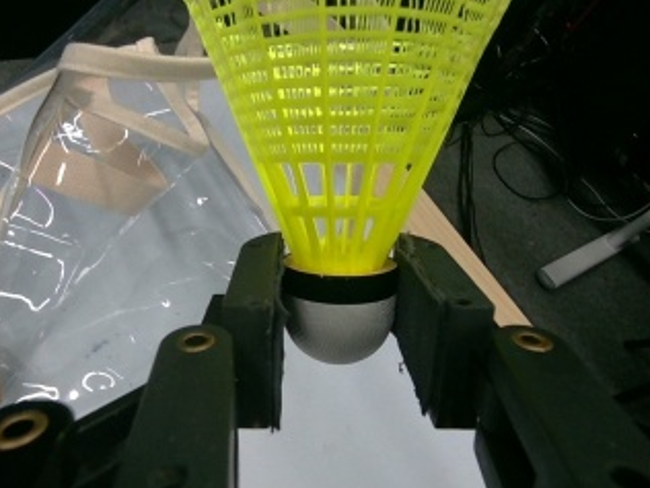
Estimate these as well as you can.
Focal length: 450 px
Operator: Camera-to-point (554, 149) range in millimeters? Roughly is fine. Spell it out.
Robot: One thousand seven hundred thirty-nine millimetres.
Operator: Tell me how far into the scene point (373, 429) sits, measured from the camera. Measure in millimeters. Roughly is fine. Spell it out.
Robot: Three hundred eight millimetres.
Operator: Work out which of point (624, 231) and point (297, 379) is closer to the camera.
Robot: Point (297, 379).
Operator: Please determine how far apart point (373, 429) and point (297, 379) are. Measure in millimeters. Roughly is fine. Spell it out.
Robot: Sixty-two millimetres.
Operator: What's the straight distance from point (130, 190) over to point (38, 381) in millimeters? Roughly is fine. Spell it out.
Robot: One hundred twenty-seven millimetres.
